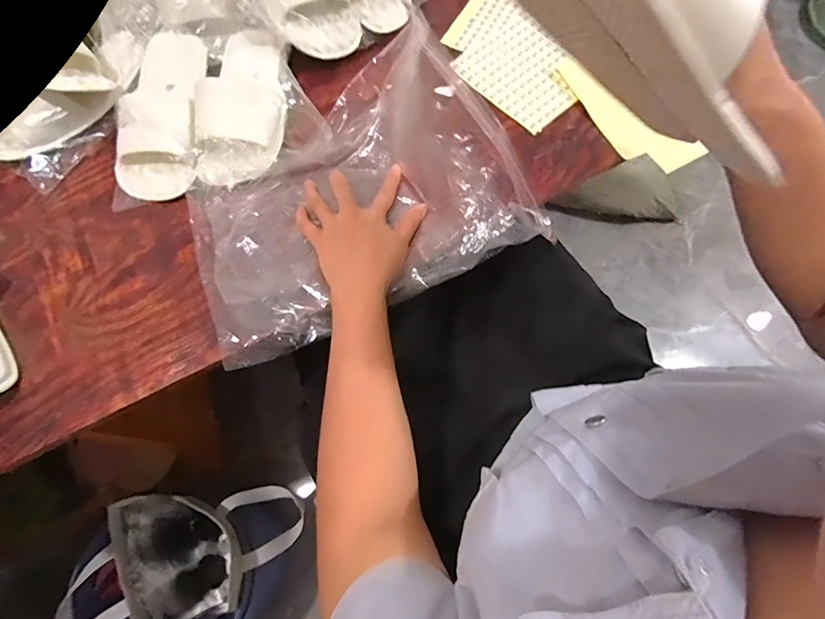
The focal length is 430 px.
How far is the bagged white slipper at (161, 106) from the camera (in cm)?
51.8
